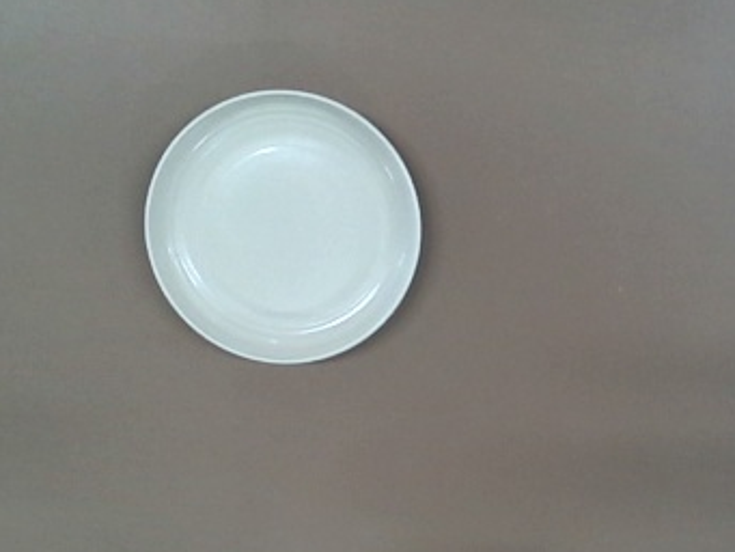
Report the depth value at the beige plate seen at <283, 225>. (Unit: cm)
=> ~63.1 centimeters
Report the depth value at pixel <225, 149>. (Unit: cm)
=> ~62.0 centimeters
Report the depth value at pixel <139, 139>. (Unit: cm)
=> ~62.8 centimeters
